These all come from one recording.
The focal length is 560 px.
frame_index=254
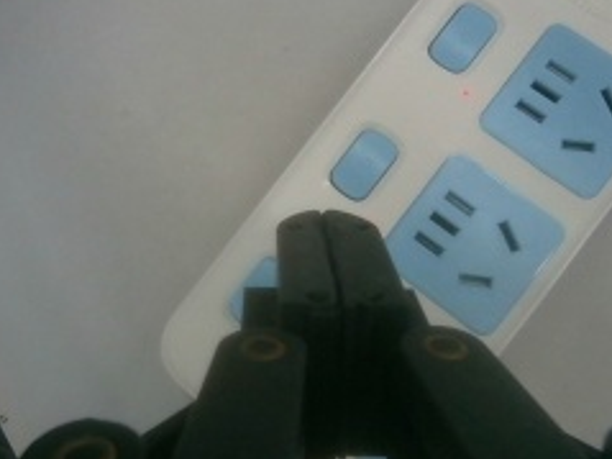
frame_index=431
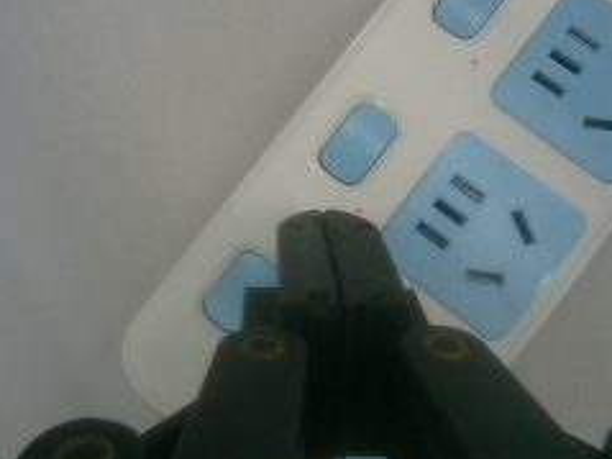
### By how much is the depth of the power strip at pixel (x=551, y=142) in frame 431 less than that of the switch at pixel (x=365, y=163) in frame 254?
2.3 cm

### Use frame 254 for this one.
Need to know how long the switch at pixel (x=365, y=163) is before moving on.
1.8 cm

